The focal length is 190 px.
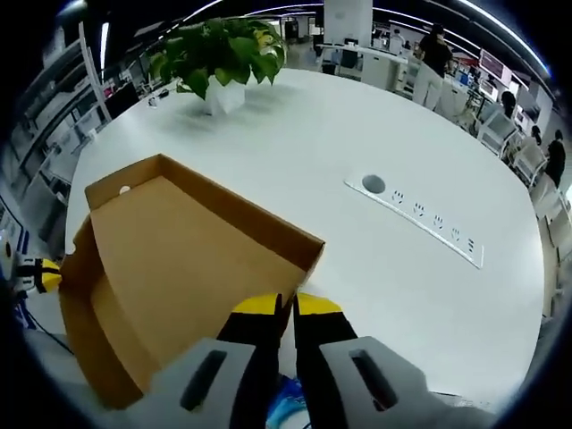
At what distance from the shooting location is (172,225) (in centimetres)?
18.5

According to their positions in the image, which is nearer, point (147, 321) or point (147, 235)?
point (147, 321)

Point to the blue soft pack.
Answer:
(284, 413)

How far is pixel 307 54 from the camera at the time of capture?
138.42 inches

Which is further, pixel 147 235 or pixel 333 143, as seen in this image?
pixel 333 143

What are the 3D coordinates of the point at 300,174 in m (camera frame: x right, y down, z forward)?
(0.022, -0.059, 0.299)

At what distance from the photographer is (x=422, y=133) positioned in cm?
37.9

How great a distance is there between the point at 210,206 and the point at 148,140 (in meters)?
0.464

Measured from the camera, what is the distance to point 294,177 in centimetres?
29.6

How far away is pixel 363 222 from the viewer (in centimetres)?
24.2

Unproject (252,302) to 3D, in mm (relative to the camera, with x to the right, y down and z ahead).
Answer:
(-19, 50, 93)

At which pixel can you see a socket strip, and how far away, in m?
[420, 222], 0.234 m

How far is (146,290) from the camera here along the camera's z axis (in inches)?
4.73

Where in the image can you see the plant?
(223,57)

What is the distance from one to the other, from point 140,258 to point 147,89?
18.166ft

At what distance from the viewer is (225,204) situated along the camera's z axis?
195 mm

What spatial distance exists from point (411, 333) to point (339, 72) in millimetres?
4173

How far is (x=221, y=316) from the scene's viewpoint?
0.401 ft

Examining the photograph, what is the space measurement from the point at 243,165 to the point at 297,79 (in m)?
0.546
